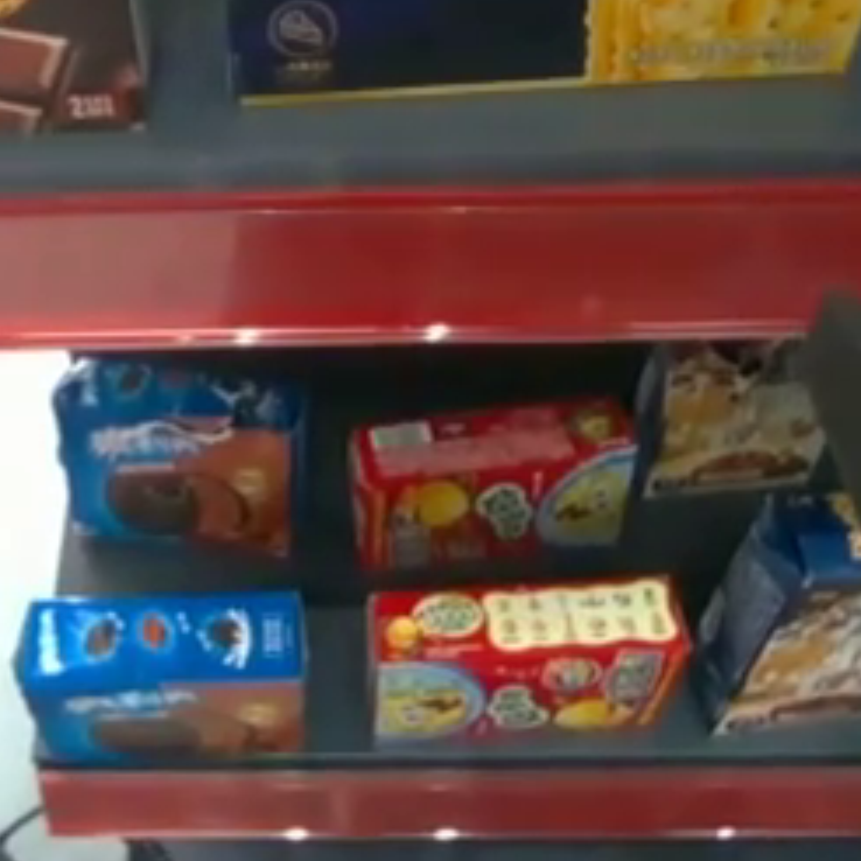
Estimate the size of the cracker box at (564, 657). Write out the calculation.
Physical size ≈ 14.5 cm
Endpoints: (375, 668), (686, 651)
Size in pixels = sqrt((686 - 375)^2 + (668 - 651)^2) = 311 px
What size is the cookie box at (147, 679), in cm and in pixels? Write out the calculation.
Physical size ≈ 13.1 cm
Endpoints: (19, 679), (302, 679)
Size in pixels = 302 - 19 = 283 px
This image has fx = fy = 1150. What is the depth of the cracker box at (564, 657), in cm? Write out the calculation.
Distance = focal length * physical size / size in pixels = 1150 * 14.5 / 311 = 53.6 cm
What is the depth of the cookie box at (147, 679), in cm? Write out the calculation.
Distance = focal length * physical size / size in pixels = 1150 * 13.1 / 283 = 53.2 cm
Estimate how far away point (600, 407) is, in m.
0.61
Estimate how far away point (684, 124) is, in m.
0.28
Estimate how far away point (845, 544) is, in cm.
48.1
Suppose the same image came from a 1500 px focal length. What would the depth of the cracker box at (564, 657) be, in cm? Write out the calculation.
Distance = focal length * physical size / size in pixels = 1500 * 14.5 / 311 = 69.9 cm
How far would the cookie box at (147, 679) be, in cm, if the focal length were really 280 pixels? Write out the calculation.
Distance = focal length * physical size / size in pixels = 280 * 13.1 / 283 = 13.0 cm
